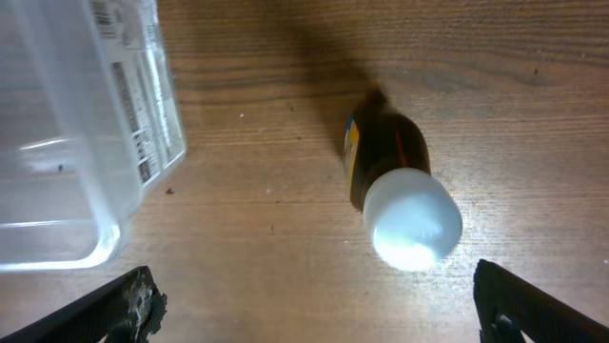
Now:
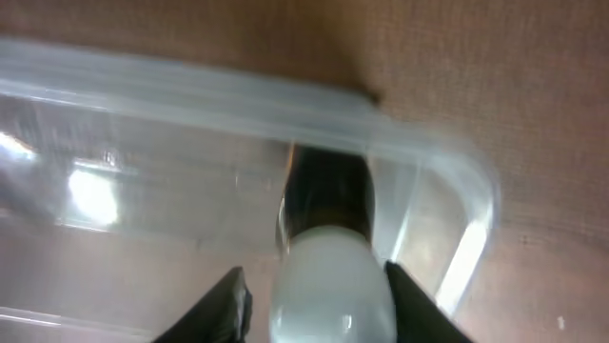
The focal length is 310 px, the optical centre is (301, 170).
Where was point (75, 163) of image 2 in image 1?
out of view
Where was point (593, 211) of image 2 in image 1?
[392, 45]
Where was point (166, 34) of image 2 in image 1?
out of view
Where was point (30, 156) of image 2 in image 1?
out of view
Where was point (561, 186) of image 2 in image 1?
[349, 25]
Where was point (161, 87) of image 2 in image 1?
out of view
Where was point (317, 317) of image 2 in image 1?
out of view
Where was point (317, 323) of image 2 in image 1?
out of view
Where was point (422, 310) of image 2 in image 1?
on the gripper
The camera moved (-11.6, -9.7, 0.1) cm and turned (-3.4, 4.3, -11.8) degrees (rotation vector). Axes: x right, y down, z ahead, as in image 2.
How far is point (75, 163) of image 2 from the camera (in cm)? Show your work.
Same point in image 1: out of view, so can't triangulate
Estimated depth: about 18.7 cm
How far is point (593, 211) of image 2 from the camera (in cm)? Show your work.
Same point in image 1: (392, 45)
Lens distortion: small
Corrected for the turn = (392, 45) rotated by (3.4, -4.3, 11.8) degrees = (395, 45)
Parallax in x = 395 - 593 = -198 px
Pixels from centre = 395 - 301 = 94 px
Depth = (focal length * move right - pixels from centre * move ahead) / parallax = (310 * (-11.6) - 94 * 0.1) / (-198) = (-3596 - 9.4) / (-198) = -3605.4 / (-198) = 18.2 cm
